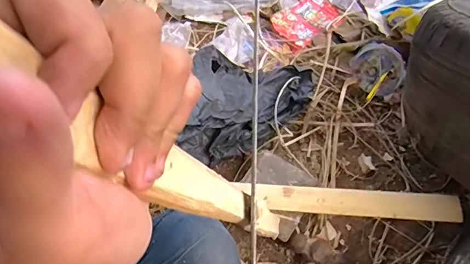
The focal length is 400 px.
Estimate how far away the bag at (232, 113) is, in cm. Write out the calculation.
Edge pixels: (192, 63), (312, 93)
Actual size ≈ 20.6 cm
Size in pixels = √((312 - 192)² + (93 - 63)²) = 124 px
Depth = focal length × actual size / size in pixels = 400 × 20.6 / 124 = 66.5 cm
